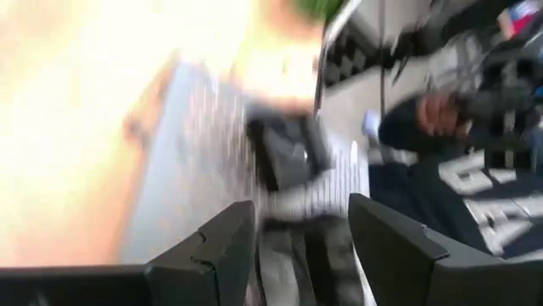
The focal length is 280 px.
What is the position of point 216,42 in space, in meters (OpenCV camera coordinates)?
(-0.086, -0.172, 0.414)

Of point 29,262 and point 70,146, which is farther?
point 70,146

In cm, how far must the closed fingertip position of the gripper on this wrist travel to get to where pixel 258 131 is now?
8.5

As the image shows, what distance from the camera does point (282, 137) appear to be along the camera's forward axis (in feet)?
0.63

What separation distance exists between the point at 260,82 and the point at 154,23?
0.17 metres

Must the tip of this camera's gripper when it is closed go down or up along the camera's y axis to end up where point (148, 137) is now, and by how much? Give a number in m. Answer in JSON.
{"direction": "up", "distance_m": 0.040}

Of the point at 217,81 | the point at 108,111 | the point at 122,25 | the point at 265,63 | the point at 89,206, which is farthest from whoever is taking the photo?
the point at 265,63

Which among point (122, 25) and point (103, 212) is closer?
point (103, 212)

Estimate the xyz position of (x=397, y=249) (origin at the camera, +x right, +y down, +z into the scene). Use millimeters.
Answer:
(32, 24, 70)

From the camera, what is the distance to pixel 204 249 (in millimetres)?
64

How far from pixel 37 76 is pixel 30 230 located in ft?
0.47

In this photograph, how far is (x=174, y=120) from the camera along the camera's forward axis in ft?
0.58

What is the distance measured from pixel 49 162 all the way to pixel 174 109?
161 millimetres

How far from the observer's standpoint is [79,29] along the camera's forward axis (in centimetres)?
29.1

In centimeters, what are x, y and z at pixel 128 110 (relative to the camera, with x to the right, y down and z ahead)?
(-16.2, -5.1, 30.6)

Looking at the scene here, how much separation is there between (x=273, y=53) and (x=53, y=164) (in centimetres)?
37.1

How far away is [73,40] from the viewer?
11.22 inches

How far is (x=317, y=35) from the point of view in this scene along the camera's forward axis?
613 mm

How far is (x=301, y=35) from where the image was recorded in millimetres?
570

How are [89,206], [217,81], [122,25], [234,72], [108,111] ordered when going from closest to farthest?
[217,81], [89,206], [108,111], [122,25], [234,72]

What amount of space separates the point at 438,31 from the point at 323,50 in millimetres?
320

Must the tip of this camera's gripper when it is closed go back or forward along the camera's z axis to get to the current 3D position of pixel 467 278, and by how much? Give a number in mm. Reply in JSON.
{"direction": "back", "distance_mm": 61}

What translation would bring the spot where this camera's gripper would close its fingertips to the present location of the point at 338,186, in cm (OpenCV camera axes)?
(5.4, 1.1, 15.9)

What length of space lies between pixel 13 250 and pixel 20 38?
0.19 meters

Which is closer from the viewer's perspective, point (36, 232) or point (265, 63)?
point (36, 232)

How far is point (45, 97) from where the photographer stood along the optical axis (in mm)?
258

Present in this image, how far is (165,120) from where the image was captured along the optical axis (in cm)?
17.5
